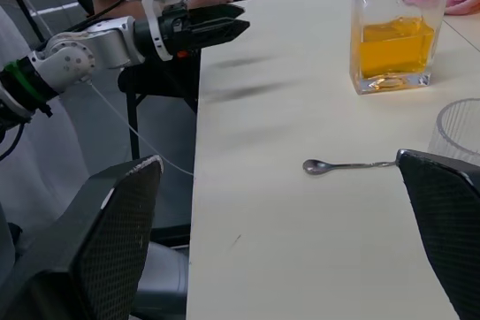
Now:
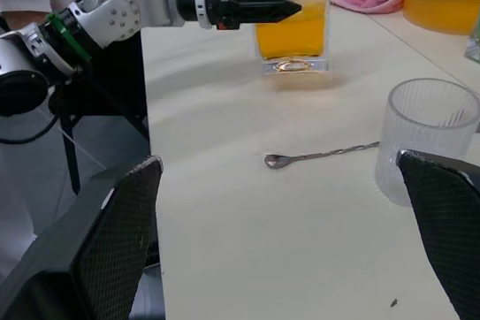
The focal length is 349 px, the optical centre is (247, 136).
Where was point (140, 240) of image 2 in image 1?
on the gripper
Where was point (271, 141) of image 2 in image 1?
[314, 146]
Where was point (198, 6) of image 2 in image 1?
moved
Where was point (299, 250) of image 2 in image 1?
[324, 261]
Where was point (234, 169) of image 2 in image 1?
[272, 170]
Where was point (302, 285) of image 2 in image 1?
[321, 298]
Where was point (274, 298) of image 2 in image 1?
[291, 305]
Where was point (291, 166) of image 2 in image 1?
[329, 174]
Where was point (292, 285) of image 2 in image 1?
[311, 295]
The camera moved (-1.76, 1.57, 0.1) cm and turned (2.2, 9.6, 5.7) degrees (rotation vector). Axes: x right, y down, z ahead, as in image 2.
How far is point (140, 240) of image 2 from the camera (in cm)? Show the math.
Match in image 1: it moves with the camera, so can't triangulate
Depth by eye ≈ 8.3 cm
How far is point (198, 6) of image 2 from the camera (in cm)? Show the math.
Match in image 1: it moved, so can't triangulate
Depth by eye ≈ 38.6 cm
